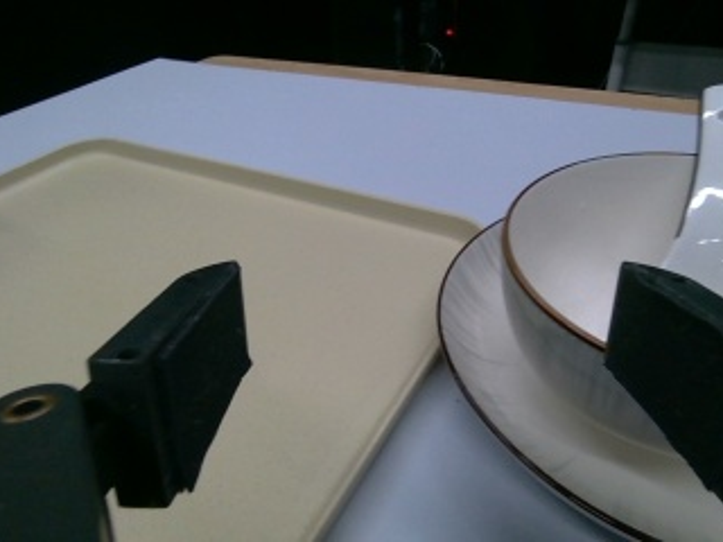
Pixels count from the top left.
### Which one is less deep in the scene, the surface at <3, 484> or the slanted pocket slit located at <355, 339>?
no slanted pocket slit in this image

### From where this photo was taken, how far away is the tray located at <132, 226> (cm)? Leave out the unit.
32.5

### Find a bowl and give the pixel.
<604, 226>

